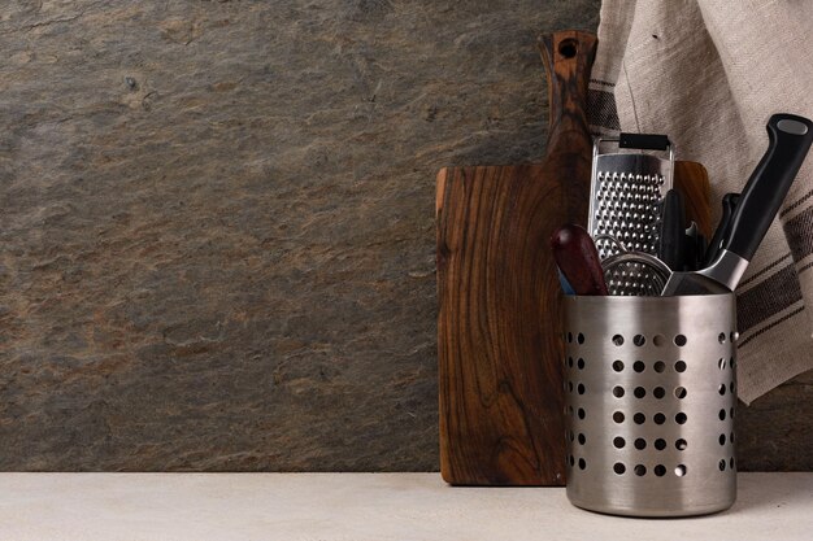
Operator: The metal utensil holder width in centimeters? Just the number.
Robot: 12.3
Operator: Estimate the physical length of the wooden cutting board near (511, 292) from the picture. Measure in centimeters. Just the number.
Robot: 36.7
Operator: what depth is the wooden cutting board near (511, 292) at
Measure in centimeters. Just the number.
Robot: 123.2
